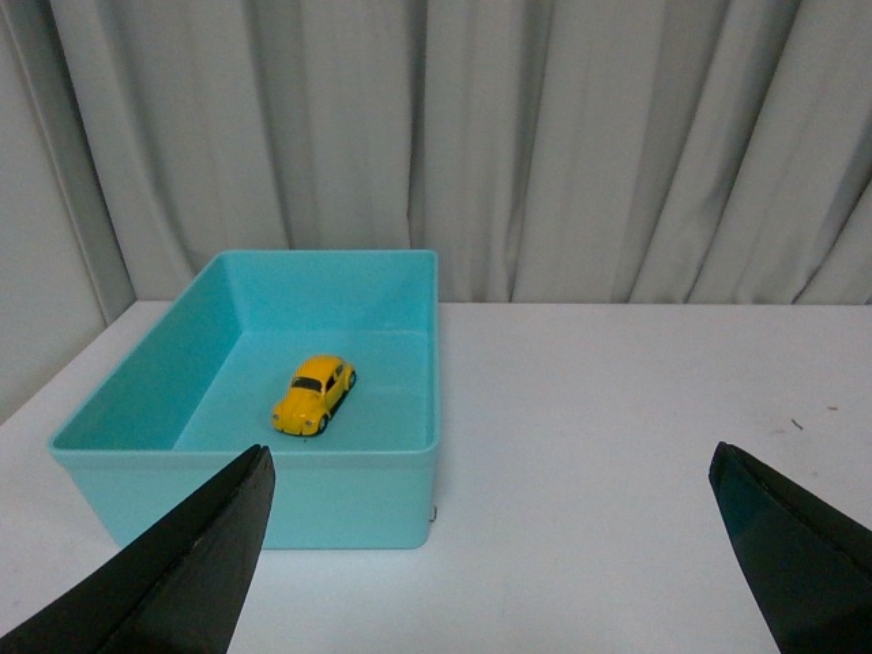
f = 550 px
### does the tool need to go right to center on the toy
(yes/no)
no

### remaining gripper advance to the toy?
around 29.3 cm

